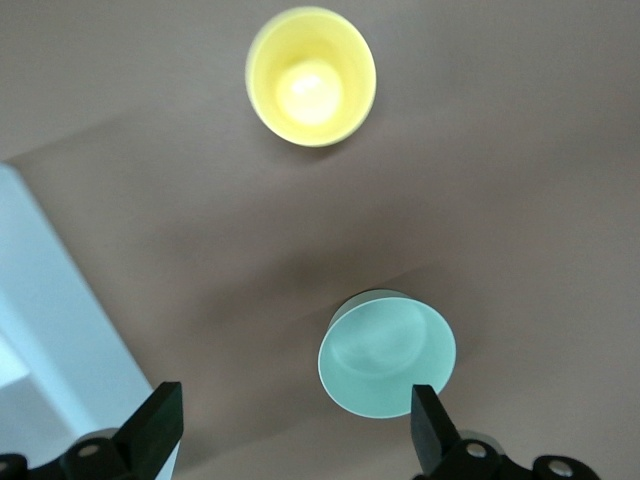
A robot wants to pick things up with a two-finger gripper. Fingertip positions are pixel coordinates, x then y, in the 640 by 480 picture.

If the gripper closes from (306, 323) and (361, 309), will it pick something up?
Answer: No

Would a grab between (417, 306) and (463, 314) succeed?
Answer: No

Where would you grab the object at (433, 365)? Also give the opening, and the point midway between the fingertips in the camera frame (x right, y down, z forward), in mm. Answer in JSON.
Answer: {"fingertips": [[311, 373], [344, 361]], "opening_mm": 35, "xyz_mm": [5, 122, 383]}

